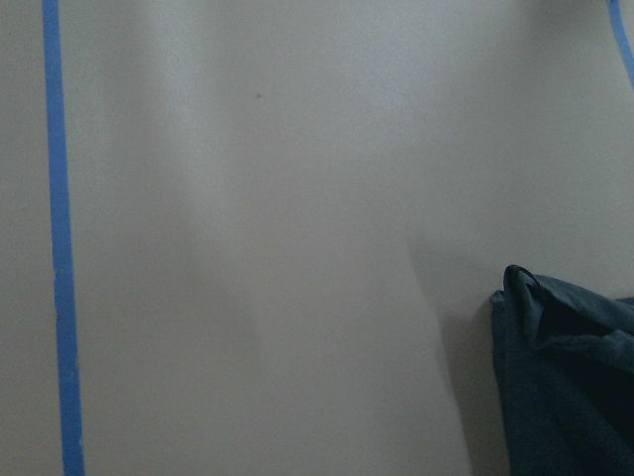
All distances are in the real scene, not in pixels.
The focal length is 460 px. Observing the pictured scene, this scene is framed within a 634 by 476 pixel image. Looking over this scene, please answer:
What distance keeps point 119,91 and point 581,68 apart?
0.323m

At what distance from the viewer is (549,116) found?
32.5cm

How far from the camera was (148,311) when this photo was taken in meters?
0.256

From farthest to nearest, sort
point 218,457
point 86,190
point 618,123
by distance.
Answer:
1. point 618,123
2. point 86,190
3. point 218,457

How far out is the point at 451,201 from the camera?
0.980 ft

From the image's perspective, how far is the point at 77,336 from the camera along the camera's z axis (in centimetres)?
24.8

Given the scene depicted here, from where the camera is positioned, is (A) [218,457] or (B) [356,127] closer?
(A) [218,457]

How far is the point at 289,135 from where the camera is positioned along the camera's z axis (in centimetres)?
29.5

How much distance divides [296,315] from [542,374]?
147mm

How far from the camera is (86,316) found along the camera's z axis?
25.1 centimetres

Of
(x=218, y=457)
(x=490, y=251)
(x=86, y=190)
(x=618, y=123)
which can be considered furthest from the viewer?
(x=618, y=123)

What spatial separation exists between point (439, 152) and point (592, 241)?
11.8 cm

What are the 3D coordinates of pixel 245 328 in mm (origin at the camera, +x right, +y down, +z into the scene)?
(-41, 50, 262)

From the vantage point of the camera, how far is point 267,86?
301 millimetres

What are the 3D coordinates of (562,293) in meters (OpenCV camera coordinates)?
(0.149, 0.032, 0.280)

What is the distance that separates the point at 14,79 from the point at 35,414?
0.642 feet

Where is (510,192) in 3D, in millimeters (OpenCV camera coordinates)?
(128, -32, 306)

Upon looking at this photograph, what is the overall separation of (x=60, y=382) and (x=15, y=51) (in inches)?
7.97

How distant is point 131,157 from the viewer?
276 millimetres

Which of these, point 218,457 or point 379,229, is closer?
point 218,457

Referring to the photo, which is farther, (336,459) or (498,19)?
(498,19)

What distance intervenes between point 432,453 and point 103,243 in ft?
0.724

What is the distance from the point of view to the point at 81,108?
27.9 centimetres
